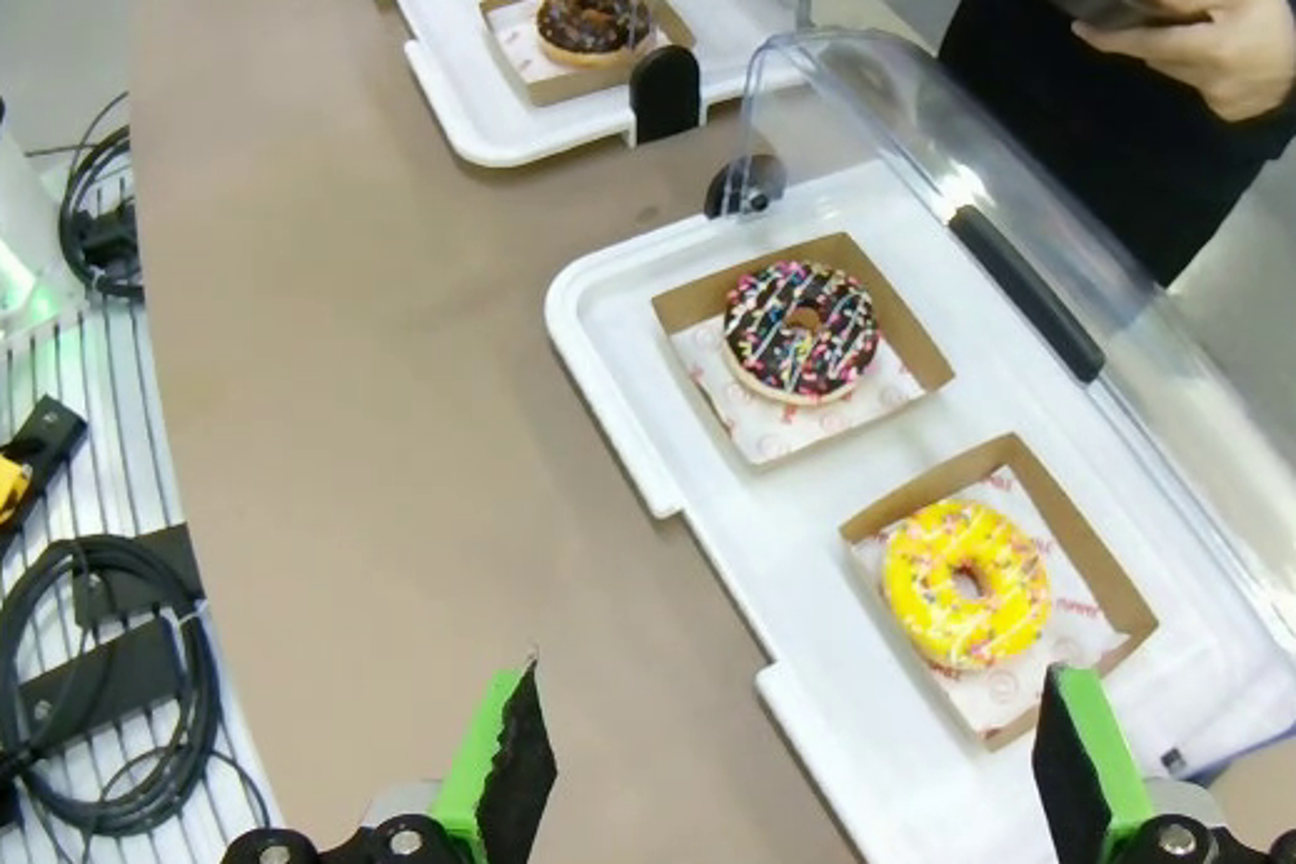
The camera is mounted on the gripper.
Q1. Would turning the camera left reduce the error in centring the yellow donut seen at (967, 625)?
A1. no

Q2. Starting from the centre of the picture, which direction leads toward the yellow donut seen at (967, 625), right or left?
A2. right

